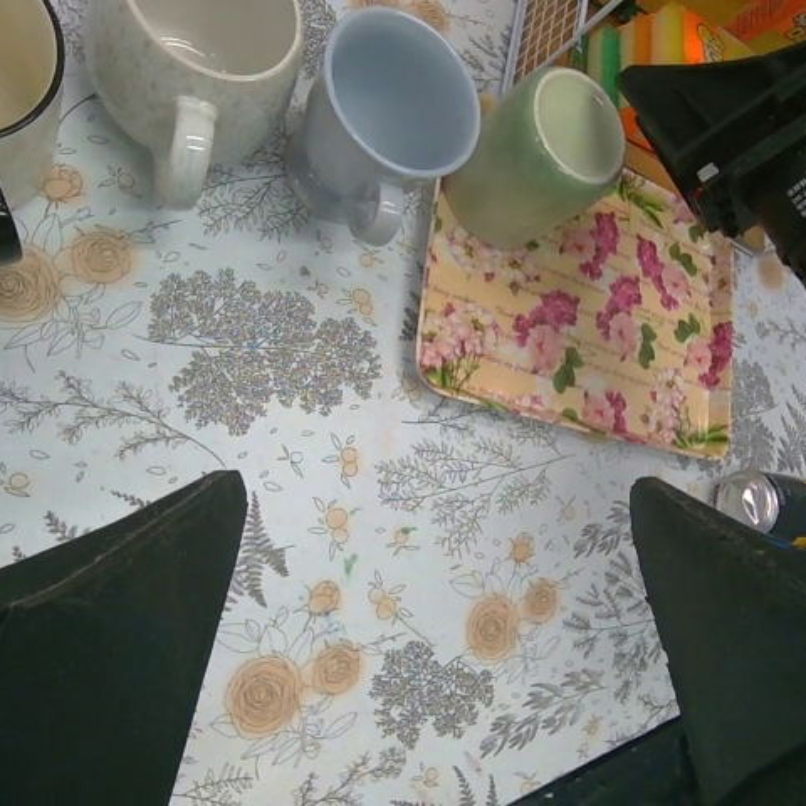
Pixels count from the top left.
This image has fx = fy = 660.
In reality, the green mug is 3.1 inches wide.
The camera depth at the floral tray is 19.3 inches.
The actual distance between the floral tray at (595, 328) and the green mug at (546, 160) is close to 6.1 inches.
The estimated length of the green mug is 4.6 inches.
The depth of the green mug is 14.6 inches.
